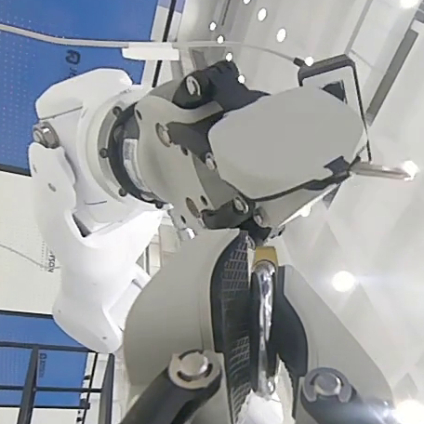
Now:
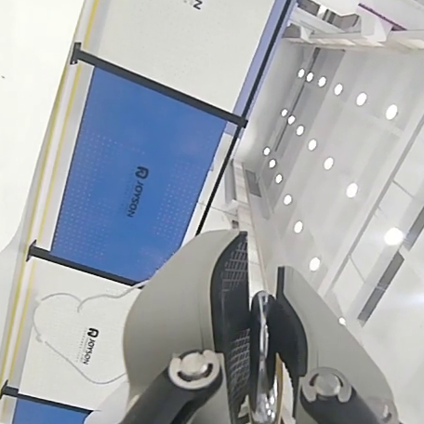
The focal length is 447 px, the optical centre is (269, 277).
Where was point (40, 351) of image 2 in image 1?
[1, 262]
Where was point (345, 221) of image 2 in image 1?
hidden
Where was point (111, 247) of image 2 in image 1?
hidden
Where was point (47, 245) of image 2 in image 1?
out of view
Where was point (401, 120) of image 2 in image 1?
out of view
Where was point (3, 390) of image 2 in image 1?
out of view
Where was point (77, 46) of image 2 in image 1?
out of view
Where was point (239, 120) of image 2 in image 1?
out of view
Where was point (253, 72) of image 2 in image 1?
out of view
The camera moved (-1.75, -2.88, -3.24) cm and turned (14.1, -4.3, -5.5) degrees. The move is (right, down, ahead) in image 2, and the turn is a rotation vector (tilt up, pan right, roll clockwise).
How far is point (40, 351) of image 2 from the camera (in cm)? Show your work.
Match in image 1: (1, 262)
Lens distortion: too large to triangulate
Estimated depth ~ 414.6 cm
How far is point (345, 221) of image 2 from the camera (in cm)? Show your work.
Match in image 1: hidden, so can't triangulate
Estimated depth ~ 1248.0 cm
